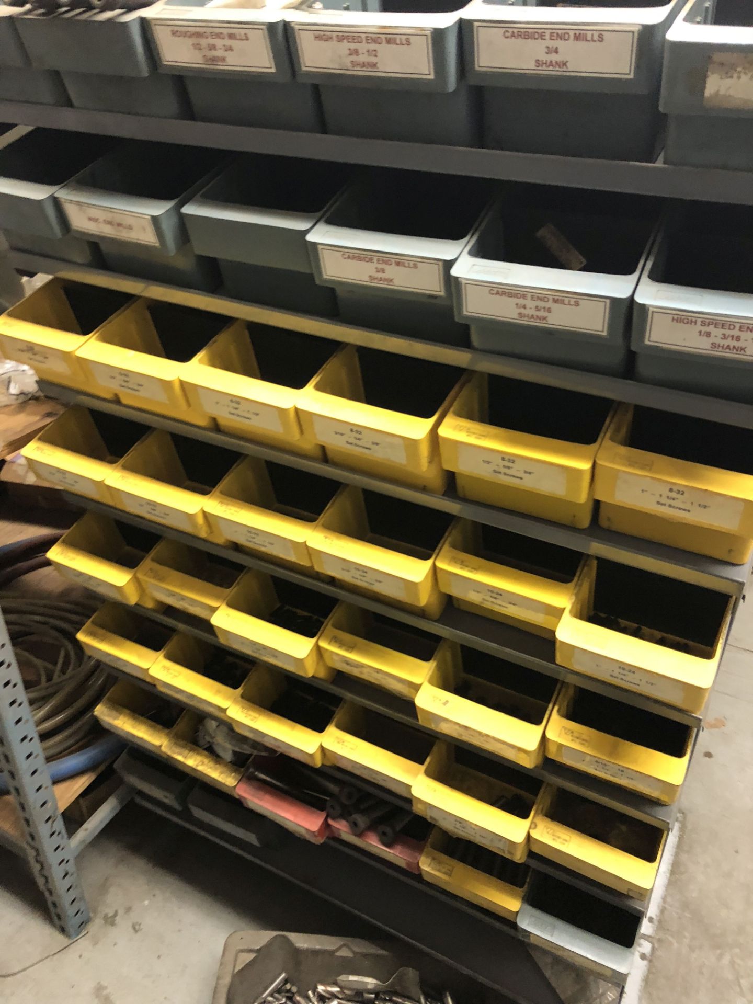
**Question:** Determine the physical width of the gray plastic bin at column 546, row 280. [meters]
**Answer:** 0.174 meters

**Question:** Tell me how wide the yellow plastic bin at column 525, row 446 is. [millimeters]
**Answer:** 137 millimeters

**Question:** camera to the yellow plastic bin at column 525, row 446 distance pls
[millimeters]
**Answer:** 973 millimeters

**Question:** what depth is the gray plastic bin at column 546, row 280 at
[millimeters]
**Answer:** 871 millimeters

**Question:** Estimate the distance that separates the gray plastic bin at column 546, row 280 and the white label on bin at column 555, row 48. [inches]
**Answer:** 6.5 inches

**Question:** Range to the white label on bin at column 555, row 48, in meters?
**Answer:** 0.788 meters

